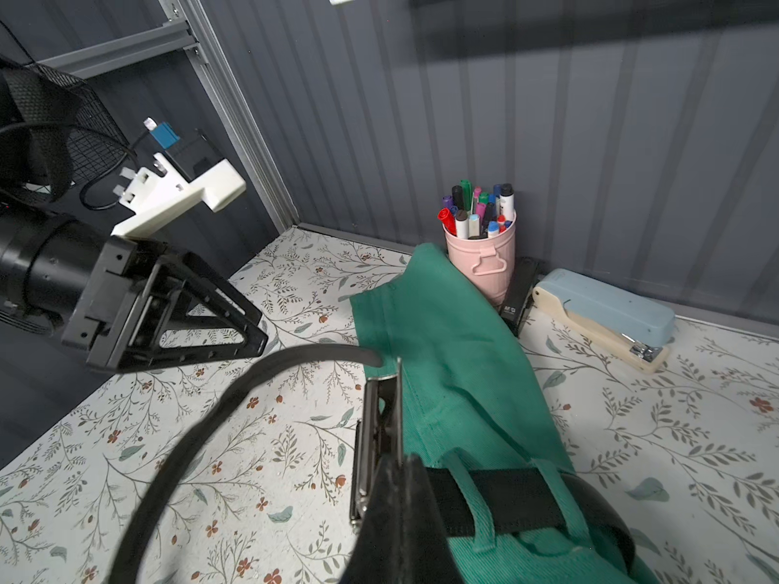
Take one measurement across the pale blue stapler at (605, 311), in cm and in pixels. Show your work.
Real size ≈ 6.4 cm
Opposite edges: (590, 339), (619, 288)
Apparent size = sqrt((619 - 590)^2 + (339 - 288)^2) = 59 px
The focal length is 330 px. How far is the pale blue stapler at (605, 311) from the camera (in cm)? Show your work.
Depth = focal length * real size / apparent size = 330 * 6.4 / 59 = 35.8 cm
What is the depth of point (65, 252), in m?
0.199
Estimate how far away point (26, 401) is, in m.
0.506
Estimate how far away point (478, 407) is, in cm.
34.8
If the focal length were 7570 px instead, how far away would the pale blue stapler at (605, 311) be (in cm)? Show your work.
Depth = focal length * real size / apparent size = 7570 * 6.4 / 59 = 821.2 cm
